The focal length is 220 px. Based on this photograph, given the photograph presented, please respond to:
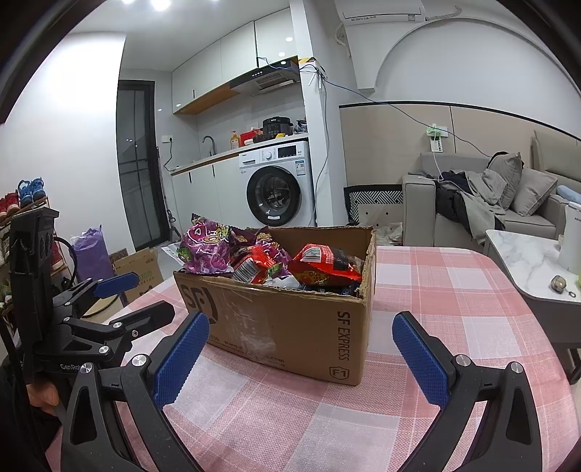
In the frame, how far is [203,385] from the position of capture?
194 mm

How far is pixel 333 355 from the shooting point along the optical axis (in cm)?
17.8

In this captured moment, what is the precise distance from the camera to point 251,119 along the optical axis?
266.6 cm

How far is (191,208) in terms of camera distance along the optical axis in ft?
9.116

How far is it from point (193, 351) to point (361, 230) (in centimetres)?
25.9

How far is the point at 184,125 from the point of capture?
273.5 centimetres

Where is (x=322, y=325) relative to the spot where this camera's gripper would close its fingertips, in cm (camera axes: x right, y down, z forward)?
(1.6, 2.2, 3.9)

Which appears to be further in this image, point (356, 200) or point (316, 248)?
point (356, 200)

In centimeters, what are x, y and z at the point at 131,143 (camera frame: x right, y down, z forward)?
(-227.6, -145.3, 208.4)

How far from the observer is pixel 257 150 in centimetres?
213.2

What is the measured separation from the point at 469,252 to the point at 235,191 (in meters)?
2.394

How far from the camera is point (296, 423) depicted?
0.155 metres

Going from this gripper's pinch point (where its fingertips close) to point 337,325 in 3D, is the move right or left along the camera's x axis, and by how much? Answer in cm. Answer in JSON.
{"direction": "right", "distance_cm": 2.7}

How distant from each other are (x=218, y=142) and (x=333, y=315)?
11.495 ft

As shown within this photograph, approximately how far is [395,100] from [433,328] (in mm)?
2859

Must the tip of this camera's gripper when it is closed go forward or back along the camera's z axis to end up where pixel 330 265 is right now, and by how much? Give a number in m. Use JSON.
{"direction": "forward", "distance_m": 0.075}

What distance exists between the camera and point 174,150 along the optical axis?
266.7 centimetres

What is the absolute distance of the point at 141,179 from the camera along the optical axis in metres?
2.329

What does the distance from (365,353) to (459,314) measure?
0.596 feet

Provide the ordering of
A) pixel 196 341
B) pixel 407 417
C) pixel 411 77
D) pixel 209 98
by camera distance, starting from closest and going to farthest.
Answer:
pixel 196 341
pixel 407 417
pixel 411 77
pixel 209 98

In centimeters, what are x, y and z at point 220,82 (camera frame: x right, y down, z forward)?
(-108.5, -228.4, 224.3)

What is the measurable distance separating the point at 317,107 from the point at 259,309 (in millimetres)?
2183

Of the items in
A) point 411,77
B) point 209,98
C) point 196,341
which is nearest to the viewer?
point 196,341

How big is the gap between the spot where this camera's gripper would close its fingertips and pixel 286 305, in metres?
0.047

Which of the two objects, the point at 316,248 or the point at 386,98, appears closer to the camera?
the point at 316,248

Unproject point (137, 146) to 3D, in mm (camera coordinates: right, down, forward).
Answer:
(-2217, -1420, 2178)

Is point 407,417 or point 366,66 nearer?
point 407,417
